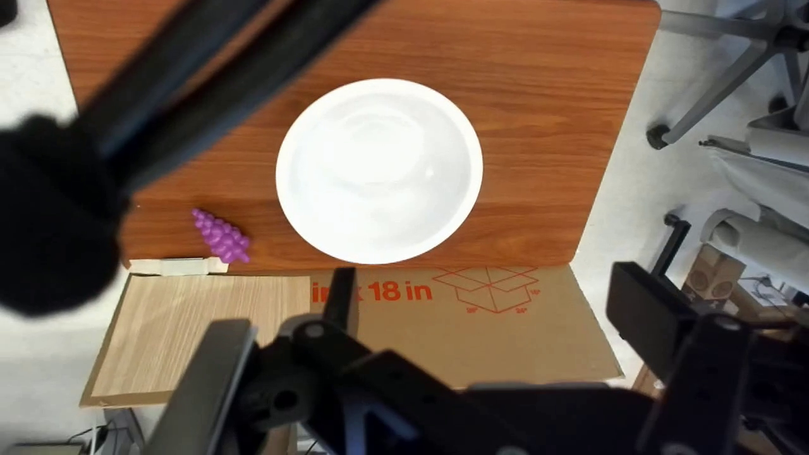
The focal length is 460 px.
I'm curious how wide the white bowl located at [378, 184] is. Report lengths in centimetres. 20.6 centimetres
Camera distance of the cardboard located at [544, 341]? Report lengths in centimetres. 57.1 centimetres
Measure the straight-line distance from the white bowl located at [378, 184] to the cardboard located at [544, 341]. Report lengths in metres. 0.280 metres
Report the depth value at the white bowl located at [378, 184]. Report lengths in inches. 21.4 inches
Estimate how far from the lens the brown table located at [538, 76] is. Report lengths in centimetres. 49.8 centimetres
